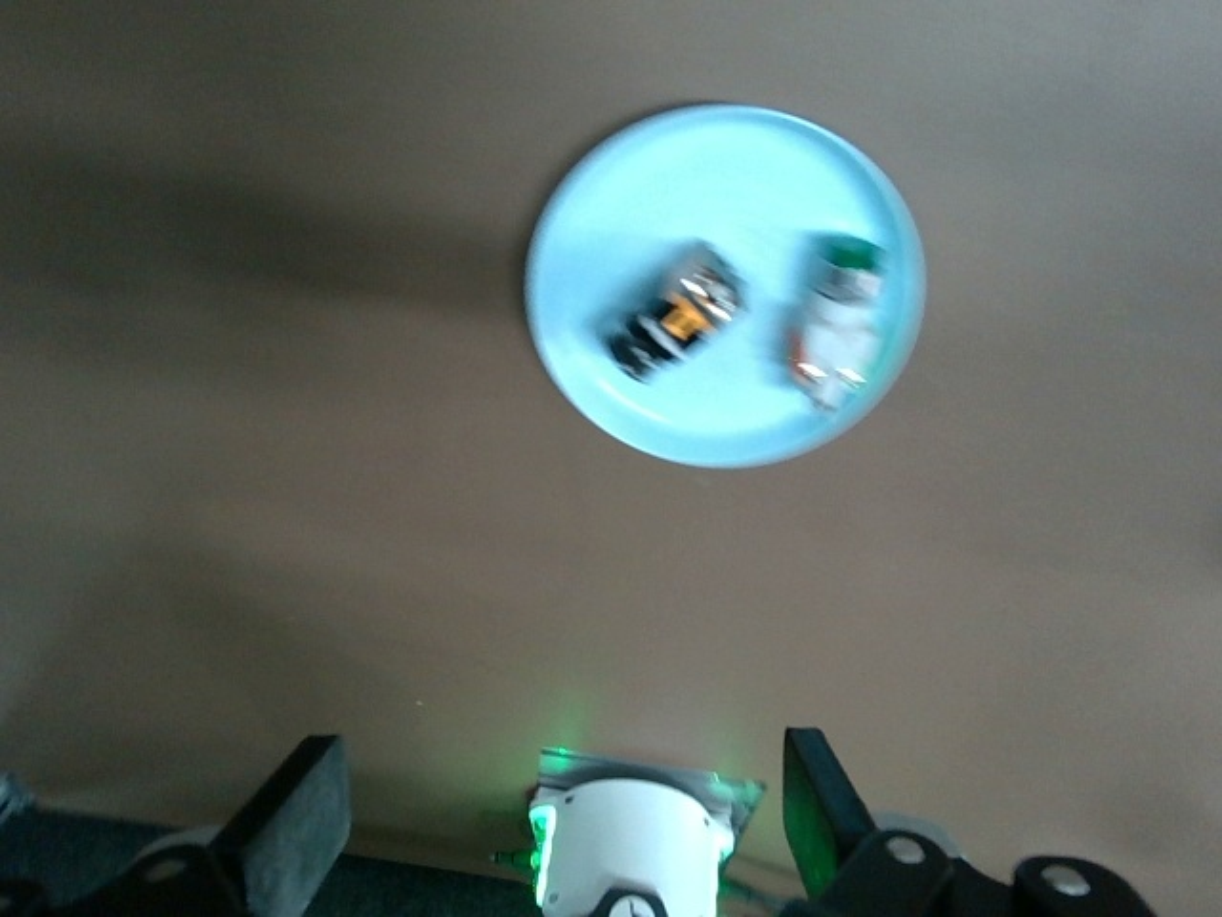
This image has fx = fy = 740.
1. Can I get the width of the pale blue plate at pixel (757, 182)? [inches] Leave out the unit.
7.7
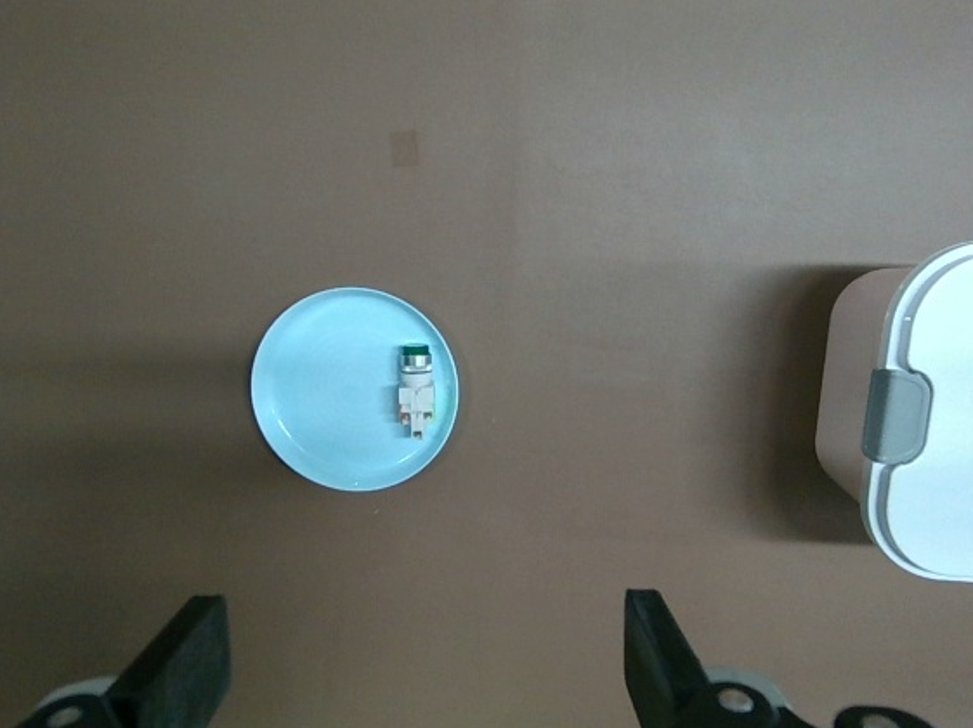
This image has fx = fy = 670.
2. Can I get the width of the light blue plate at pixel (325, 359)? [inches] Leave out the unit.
7.3
